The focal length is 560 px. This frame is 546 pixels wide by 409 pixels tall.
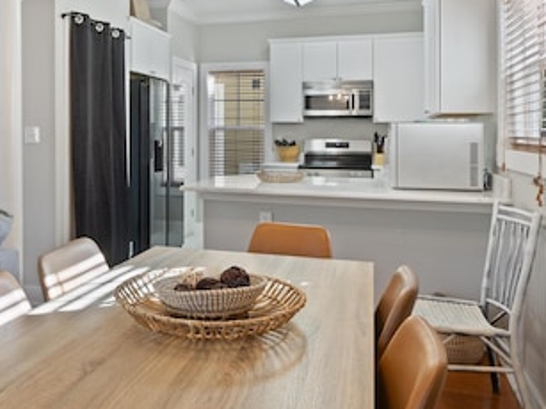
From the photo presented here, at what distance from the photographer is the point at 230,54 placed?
6290mm

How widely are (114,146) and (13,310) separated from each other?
2967 millimetres

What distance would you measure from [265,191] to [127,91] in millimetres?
1775

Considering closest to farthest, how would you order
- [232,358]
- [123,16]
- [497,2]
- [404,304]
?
[232,358] < [404,304] < [497,2] < [123,16]

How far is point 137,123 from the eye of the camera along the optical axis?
4.81m

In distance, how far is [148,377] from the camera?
1.09 meters

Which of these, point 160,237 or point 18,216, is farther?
point 160,237

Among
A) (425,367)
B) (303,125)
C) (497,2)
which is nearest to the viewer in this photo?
(425,367)

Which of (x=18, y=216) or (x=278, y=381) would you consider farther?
(x=18, y=216)

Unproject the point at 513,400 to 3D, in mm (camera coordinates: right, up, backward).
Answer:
(1058, -877, -2759)

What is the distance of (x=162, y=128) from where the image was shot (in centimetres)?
540

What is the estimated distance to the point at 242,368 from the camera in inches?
45.5

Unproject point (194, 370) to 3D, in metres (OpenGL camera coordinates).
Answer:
(-0.16, -0.33, -1.13)

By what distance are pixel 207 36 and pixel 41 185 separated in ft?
10.9

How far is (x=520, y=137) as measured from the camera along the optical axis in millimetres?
2720

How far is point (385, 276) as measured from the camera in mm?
3520

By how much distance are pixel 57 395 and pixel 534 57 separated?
7.45 ft

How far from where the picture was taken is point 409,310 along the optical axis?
5.01 ft

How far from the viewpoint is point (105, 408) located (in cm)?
96

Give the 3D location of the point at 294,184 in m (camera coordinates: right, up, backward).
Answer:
(0.13, 0.15, -3.86)

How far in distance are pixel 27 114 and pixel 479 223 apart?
9.79 feet

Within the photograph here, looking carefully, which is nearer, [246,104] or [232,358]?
[232,358]

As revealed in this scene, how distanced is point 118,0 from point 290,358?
4.05 metres
